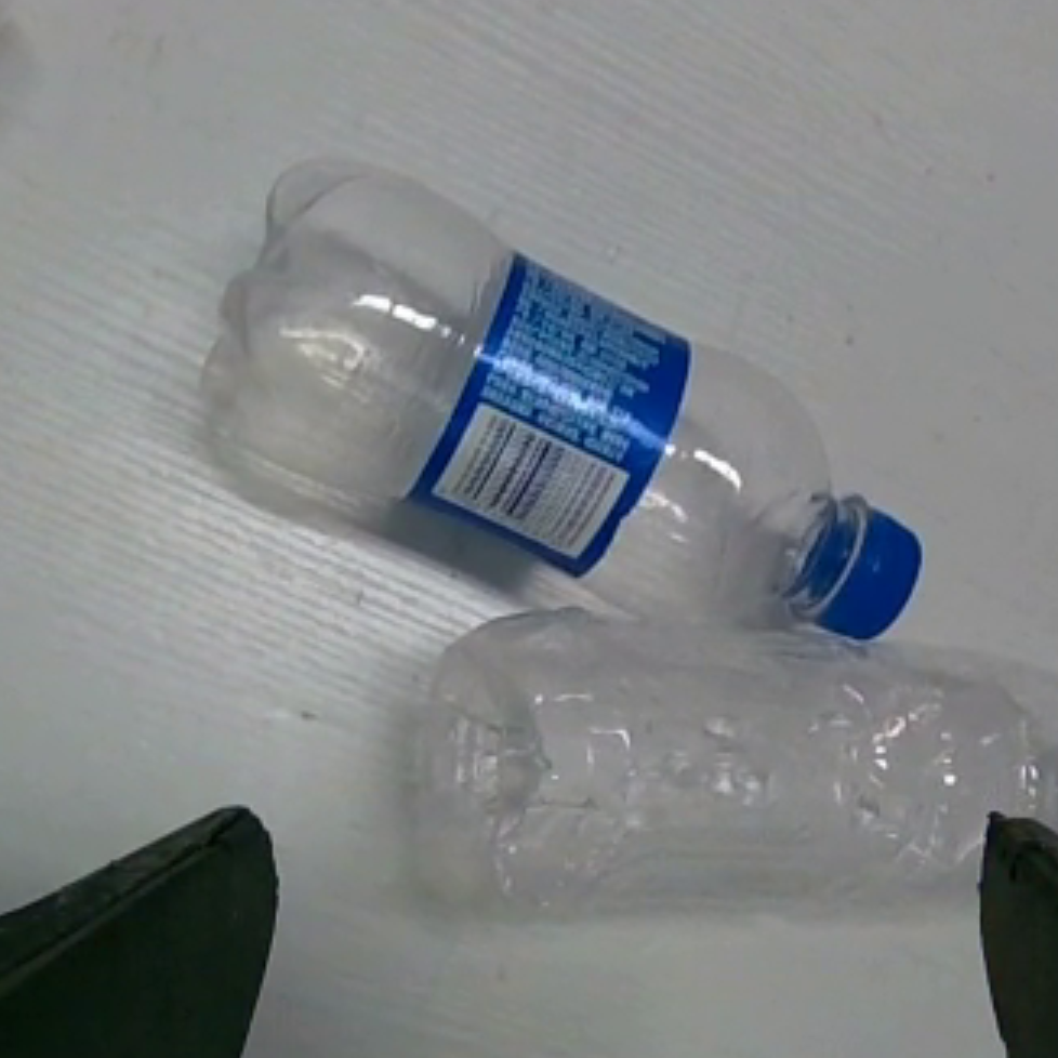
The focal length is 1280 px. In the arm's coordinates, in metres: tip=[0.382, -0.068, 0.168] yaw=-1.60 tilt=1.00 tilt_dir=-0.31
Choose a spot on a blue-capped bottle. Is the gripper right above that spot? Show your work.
Blue-capped bottle: pixel (400, 361)
Where the gripper would land: (383, 811)
Offset right in the image ~ -0.009 m
Offset up in the image ~ 0.086 m
Image right, in the arm's axes = (cos(yaw), sin(yaw)) = (cos(-1.60), sin(-1.60)) = (-0.029, -1.000)
Image up, in the arm's axes = (-sin(yaw), cos(yaw)) = (1.000, -0.029)
Move = offset right * image right + offset up * image up = -0.009 * (-0.029, -1.000) + 0.086 * (1.000, -0.029) = (0.086, 0.007) m
New position = tip + move = (0.382, -0.068) + (0.086, 0.007) = (0.468, -0.061) m
Distance to move = sqrt(0.086**2 + 0.007**2) = 0.086 m
Lined up (within 0.02 m)? 0.086 >= 0.02, so no
